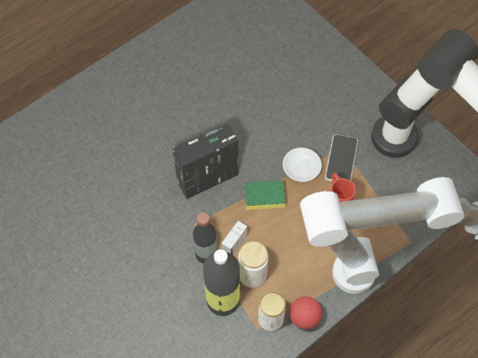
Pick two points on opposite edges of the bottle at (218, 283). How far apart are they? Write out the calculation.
Physical span ~ 8.3 cm
Edges: (205, 283), (239, 283)
Span in the image = 239 - 205 = 34 px
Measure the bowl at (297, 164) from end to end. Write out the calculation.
Physical span ~ 10.6 cm
Edges: (283, 164), (320, 164)
Span in the image = 320 - 283 = 37 px
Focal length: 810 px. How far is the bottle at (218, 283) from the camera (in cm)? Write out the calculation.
Distance = focal length * physical span / span in the image = 810 * 8.3 / 34 = 197.7 cm
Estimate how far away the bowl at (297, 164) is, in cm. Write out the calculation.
Distance = focal length * physical span / span in the image = 810 * 10.6 / 37 = 232.1 cm
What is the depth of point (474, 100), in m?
1.917
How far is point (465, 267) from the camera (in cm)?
288.8
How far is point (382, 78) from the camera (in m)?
2.459
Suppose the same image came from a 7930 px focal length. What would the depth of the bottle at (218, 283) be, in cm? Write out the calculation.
Distance = focal length * physical span / span in the image = 7930 * 8.3 / 34 = 1935.9 cm
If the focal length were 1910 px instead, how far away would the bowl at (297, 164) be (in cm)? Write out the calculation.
Distance = focal length * physical span / span in the image = 1910 * 10.6 / 37 = 547.2 cm
